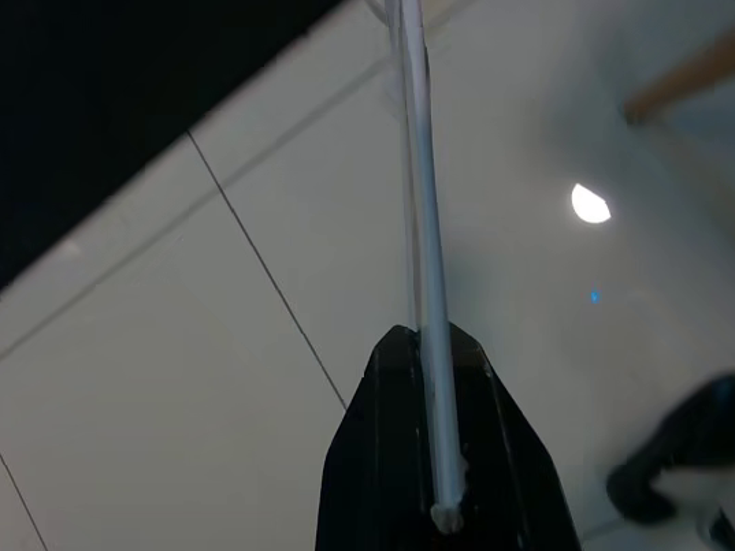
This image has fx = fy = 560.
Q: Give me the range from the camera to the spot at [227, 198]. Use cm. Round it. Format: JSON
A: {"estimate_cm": 74}
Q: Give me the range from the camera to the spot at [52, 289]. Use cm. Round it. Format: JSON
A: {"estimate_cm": 84}
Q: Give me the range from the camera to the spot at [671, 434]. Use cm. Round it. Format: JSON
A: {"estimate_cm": 57}
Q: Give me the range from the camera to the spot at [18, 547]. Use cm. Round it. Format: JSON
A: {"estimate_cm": 89}
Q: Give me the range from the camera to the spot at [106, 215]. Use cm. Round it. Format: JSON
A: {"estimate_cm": 81}
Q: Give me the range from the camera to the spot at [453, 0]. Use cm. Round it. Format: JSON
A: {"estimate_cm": 63}
